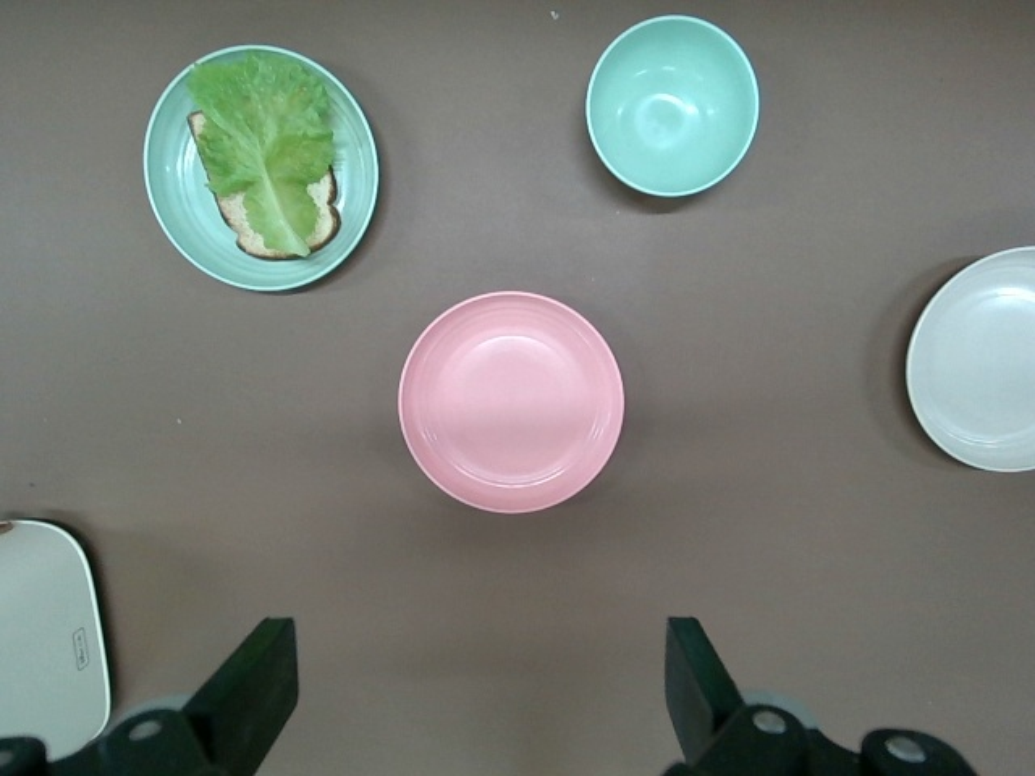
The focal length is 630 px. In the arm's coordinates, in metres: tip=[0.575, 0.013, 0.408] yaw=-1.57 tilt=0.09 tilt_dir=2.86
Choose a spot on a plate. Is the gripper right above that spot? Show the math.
Plate: at (511, 400)
Where the gripper would land: (523, 382)
Gap right in the image ≈ -0.011 m
Gap up in the image ≈ -0.016 m
Image right, in the arm's axes = (cos(yaw), sin(yaw)) = (cos(-1.57), sin(-1.57)) = (0.001, -1.000)
Image up, in the arm's axes = (-sin(yaw), cos(yaw)) = (1.000, 0.001)
Move = gap right · image right + gap up · image up = -0.011 · (0.001, -1.000) + (-0.016) · (1.000, 0.001) = (-0.016, 0.011) m
Target = tip + move = (0.575, 0.013) + (-0.016, 0.011) = (0.559, 0.024) m
Length of the move = √((-0.016)² + 0.011²) = 0.019 m
Lined up (within 0.02 m)? 0.019 < 0.02, so yes
